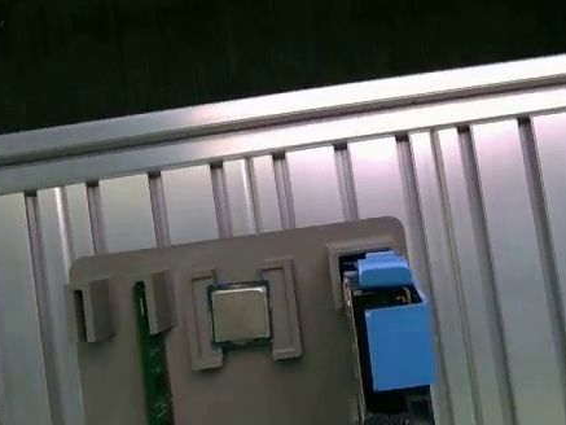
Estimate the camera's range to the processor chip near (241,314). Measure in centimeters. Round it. 30 cm
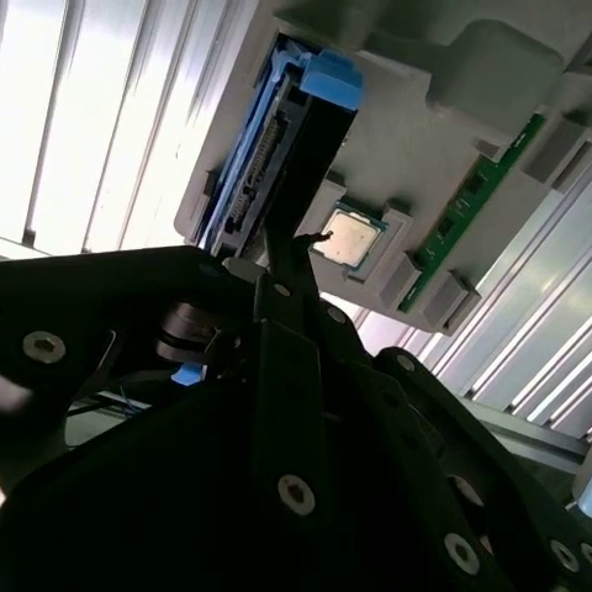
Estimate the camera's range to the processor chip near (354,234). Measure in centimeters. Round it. 30 cm
